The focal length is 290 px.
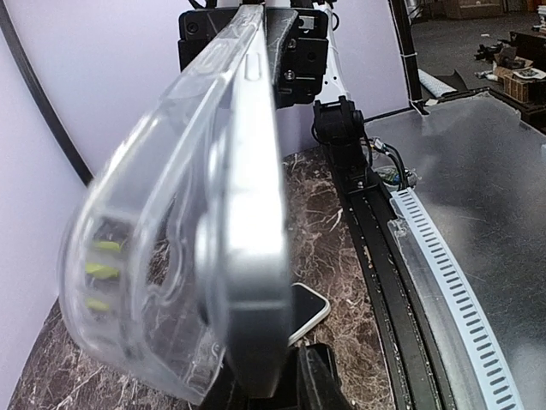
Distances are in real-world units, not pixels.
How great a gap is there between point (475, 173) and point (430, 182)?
3.58 inches

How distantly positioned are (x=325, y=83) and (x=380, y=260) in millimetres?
310

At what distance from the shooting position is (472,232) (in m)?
0.356

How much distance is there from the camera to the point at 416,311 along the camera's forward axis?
30.5 centimetres

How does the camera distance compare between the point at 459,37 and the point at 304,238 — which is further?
the point at 459,37

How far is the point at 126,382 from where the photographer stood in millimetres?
342

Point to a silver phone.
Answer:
[309, 310]

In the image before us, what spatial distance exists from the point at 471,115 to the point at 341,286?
56.8 cm

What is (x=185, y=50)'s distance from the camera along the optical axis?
0.545ft

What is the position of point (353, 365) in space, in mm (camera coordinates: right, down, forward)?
(89, 176, 282)

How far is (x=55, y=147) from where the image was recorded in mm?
729

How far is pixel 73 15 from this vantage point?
55.0 centimetres

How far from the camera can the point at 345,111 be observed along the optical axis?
486 millimetres

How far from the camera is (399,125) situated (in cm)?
66.7

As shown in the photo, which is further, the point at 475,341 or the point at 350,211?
the point at 350,211

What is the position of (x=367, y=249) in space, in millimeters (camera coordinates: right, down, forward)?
(140, 65, 418)

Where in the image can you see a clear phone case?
(145, 256)

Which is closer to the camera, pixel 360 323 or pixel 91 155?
pixel 360 323

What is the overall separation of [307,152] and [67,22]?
76.2 centimetres
